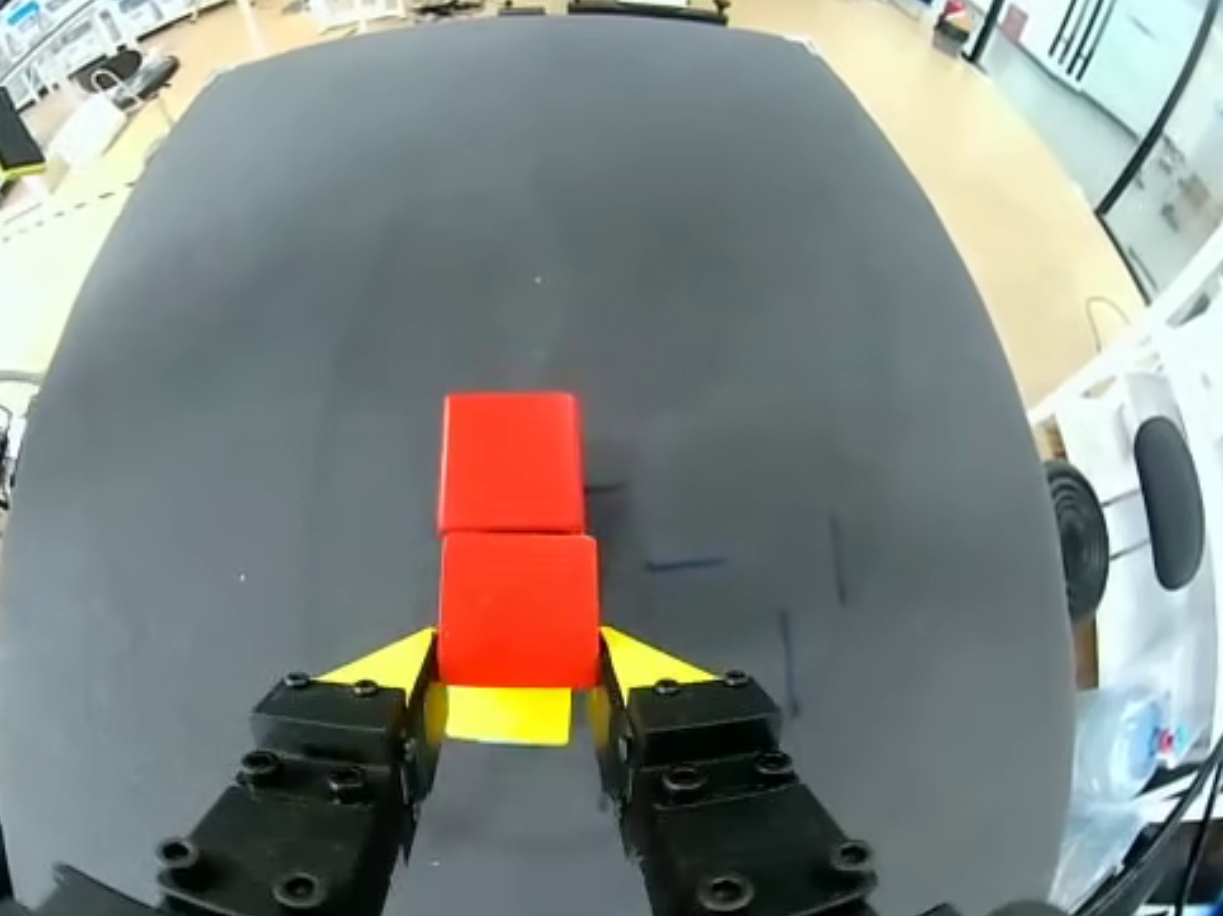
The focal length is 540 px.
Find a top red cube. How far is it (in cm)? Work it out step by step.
Location: (511, 445)
Edges: (442, 463), (579, 463)
Span in pixels = 579 − 442 = 137 px
Physical span ≈ 2.8 cm
Depth = focal length × physical span ÷ span in pixels = 540 × 2.8 ÷ 137 = 11.0 cm
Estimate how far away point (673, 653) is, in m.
0.202
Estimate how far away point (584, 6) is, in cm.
156.3
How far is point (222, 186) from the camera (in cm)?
32.8
